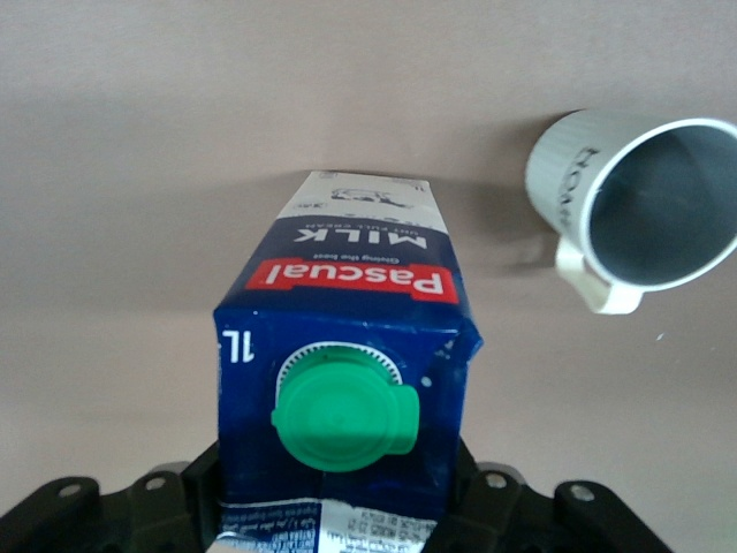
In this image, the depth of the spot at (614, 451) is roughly 39.8 cm.
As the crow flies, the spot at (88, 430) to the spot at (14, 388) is 6.7 cm.
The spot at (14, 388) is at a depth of 37.0 cm.
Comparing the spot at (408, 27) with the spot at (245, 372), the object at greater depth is the spot at (408, 27).
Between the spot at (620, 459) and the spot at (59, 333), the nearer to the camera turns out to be the spot at (59, 333).
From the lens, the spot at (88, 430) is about 38.9 cm away.
